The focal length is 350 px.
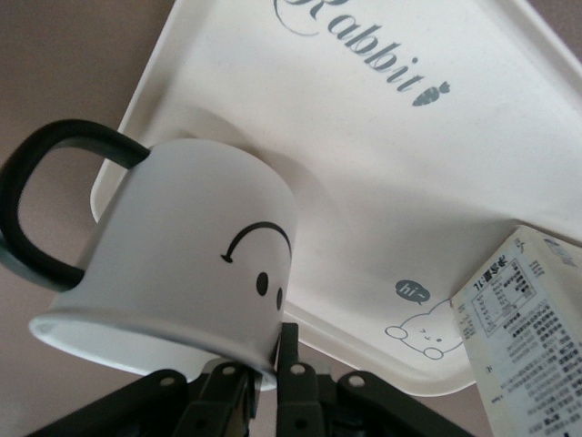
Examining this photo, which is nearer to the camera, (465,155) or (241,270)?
(241,270)

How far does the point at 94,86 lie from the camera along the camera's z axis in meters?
0.170

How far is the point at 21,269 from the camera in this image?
0.316 feet

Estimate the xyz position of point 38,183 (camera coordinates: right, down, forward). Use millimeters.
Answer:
(-149, -23, 204)

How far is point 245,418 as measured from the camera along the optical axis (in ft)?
0.391

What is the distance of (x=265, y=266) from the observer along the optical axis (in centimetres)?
13.0

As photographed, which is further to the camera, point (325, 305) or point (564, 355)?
point (325, 305)

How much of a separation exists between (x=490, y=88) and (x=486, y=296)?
0.115 meters

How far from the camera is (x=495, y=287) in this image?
0.652 ft

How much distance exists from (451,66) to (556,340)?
13.0 centimetres

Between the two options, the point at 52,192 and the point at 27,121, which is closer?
the point at 27,121

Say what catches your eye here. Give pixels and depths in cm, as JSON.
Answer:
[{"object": "white smiley cup", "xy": [191, 254], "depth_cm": 11.3}, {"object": "milk", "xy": [531, 319], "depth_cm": 17.0}]

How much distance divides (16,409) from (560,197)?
0.516m

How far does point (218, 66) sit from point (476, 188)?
0.146m

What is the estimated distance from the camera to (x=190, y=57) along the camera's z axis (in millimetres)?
159

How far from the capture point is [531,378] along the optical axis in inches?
6.32

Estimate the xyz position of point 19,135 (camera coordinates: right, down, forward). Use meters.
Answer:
(-0.147, -0.047, 0.188)

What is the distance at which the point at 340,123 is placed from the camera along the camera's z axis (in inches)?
6.81
